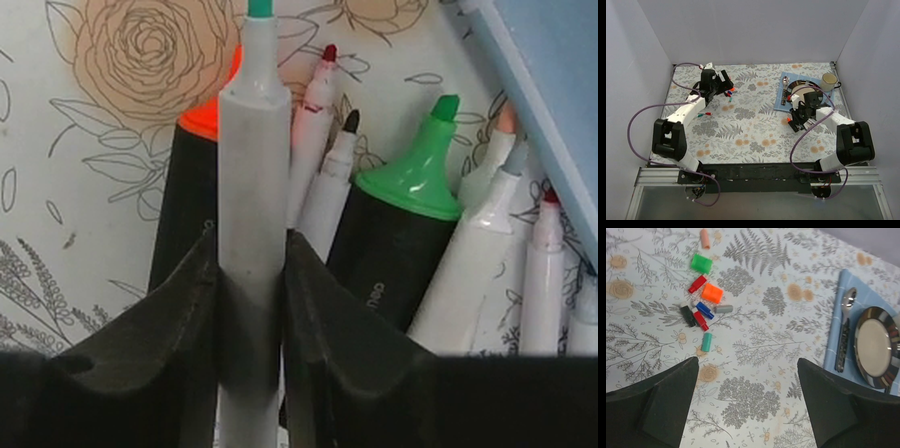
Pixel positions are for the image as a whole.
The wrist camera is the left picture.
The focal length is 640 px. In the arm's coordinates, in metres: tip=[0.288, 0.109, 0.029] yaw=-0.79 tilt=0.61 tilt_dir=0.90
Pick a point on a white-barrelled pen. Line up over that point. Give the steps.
White-barrelled pen: pixel (252, 174)
Where the gripper would land: (252, 246)
Offset right in the picture ~ 0.003 m
Offset up in the picture ~ 0.029 m
Picture right, in the arm's axes = (cos(yaw), sin(yaw)) = (cos(-0.79), sin(-0.79)) = (0.704, -0.710)
Picture up, in the arm's axes = (-sin(yaw), cos(yaw)) = (0.710, 0.704)
Move = offset right * picture right + offset up * picture up = 0.003 * (0.704, -0.710) + 0.029 * (0.710, 0.704) = (0.023, 0.018) m
New position = tip + move = (0.288, 0.109) + (0.023, 0.018) = (0.311, 0.127) m
Length of the move = sqrt(0.023**2 + 0.018**2) = 0.029 m
Lined up before moving (within 0.02 m)? 0.029 >= 0.02, so no
